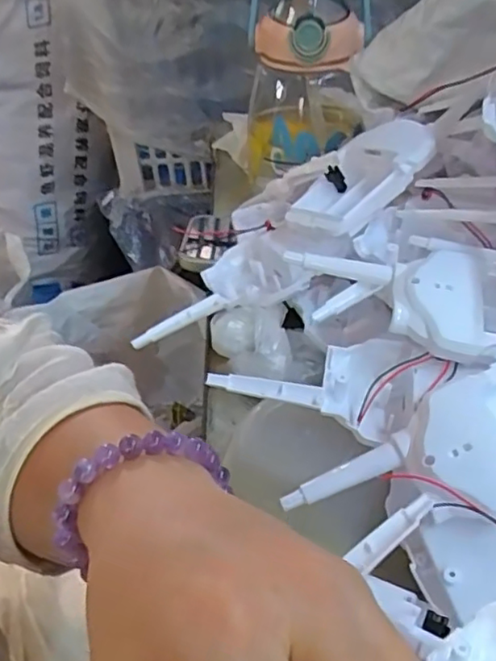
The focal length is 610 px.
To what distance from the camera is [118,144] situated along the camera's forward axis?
3.778ft

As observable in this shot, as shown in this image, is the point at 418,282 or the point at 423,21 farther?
the point at 423,21

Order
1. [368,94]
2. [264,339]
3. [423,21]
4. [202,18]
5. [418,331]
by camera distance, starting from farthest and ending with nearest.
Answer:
[202,18], [368,94], [423,21], [264,339], [418,331]

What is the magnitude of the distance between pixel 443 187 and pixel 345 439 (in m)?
0.170

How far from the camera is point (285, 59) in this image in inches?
19.74

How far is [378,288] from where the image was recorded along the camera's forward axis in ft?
1.074

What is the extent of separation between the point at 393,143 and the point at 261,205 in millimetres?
142

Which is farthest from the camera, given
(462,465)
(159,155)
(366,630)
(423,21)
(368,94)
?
(159,155)

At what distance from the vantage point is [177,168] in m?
1.170

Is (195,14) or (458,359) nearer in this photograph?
(458,359)

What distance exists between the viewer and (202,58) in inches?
39.24

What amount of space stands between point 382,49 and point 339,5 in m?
0.110

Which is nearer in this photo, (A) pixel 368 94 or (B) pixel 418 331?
(B) pixel 418 331

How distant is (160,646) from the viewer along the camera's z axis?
13.5 centimetres

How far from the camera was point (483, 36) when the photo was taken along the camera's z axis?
39.2cm

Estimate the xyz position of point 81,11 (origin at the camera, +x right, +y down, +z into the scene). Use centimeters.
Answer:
(-25.8, -49.6, 97.7)

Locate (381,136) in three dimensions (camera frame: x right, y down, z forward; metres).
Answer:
(0.085, -0.124, 0.391)

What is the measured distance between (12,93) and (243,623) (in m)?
1.322

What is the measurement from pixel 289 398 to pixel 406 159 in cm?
16.4

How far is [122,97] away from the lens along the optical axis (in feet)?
3.374

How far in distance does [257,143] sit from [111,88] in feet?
1.887

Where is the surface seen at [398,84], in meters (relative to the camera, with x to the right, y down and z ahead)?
(0.106, -0.173, 0.432)

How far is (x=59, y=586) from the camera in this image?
1.328ft
